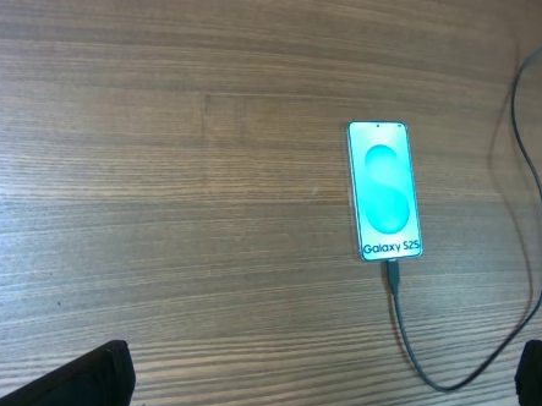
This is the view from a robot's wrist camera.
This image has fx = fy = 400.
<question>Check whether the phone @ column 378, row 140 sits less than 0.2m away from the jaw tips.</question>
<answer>no</answer>
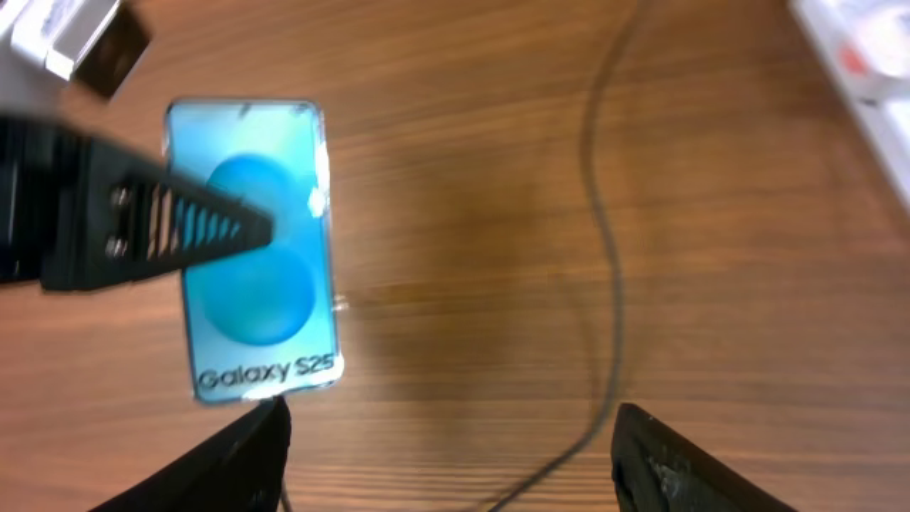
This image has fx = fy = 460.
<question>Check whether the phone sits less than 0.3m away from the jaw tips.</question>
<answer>yes</answer>
